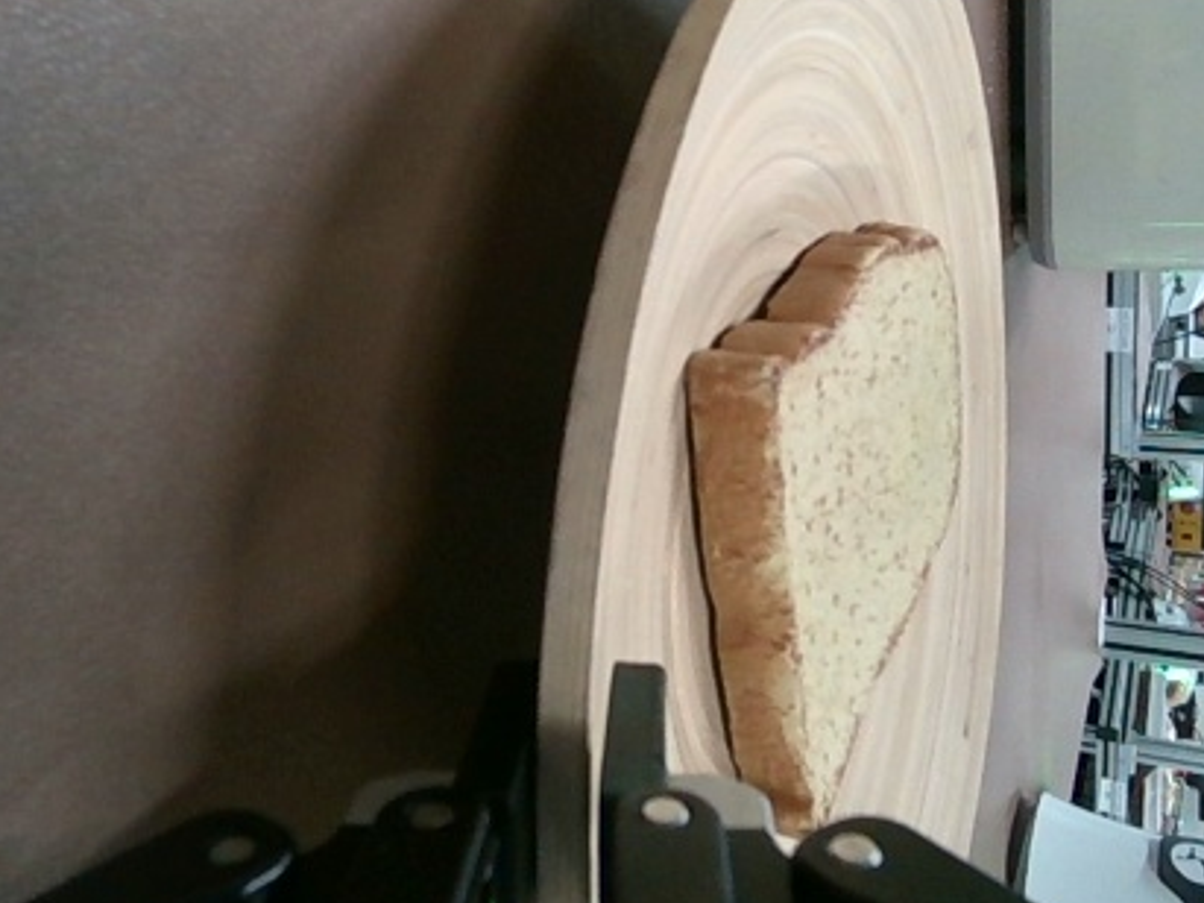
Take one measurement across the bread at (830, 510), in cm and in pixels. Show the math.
Physical size ≈ 12.1 cm
Edge pixels: (814, 245), (846, 771)
Size in the image = √((846 − 814)² + (771 − 245)²) = 527 px
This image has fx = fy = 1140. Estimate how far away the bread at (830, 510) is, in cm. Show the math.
Depth = focal length × physical size ÷ size in the image = 1140 × 12.1 ÷ 527 = 26.2 cm
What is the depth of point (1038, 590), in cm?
86.3
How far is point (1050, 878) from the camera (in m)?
0.787
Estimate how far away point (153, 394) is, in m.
0.134
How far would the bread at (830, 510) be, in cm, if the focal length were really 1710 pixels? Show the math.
Depth = focal length × physical size ÷ size in the image = 1710 × 12.1 ÷ 527 = 39.3 cm
